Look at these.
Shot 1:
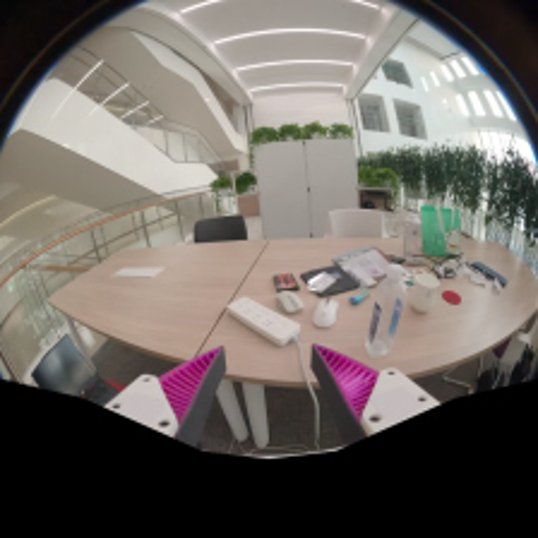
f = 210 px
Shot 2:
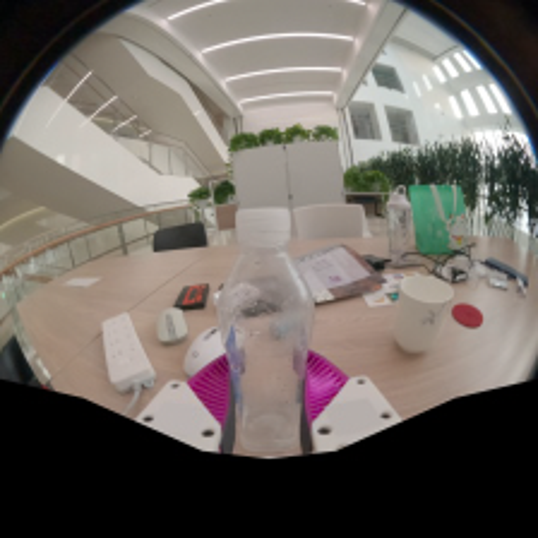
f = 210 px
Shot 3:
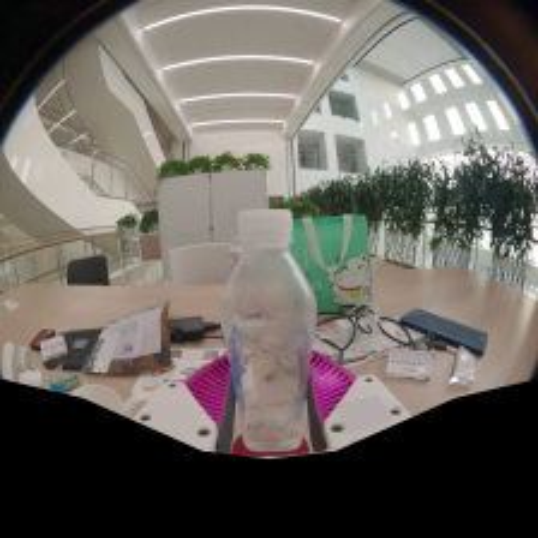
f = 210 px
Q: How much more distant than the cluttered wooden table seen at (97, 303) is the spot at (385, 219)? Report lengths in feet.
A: Roughly 7.2 feet.
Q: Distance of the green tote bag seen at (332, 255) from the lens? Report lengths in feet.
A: It's 1.7 feet away.
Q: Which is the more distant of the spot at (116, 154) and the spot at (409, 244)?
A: That would be the spot at (116, 154).
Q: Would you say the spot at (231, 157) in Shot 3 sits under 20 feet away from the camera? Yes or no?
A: yes
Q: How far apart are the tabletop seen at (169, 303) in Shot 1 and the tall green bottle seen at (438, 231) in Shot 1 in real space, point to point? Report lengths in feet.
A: Approximately 4.2 feet.
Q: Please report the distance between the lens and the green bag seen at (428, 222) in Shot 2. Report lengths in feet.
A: 1.9 feet or so.
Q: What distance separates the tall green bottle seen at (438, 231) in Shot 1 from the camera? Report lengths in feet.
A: The depth is 2.6 feet.
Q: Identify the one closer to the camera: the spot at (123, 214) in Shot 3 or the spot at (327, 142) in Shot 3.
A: The spot at (123, 214) in Shot 3, by the look of it.
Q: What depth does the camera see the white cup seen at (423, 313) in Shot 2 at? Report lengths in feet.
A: Depth: 0.7 feet.
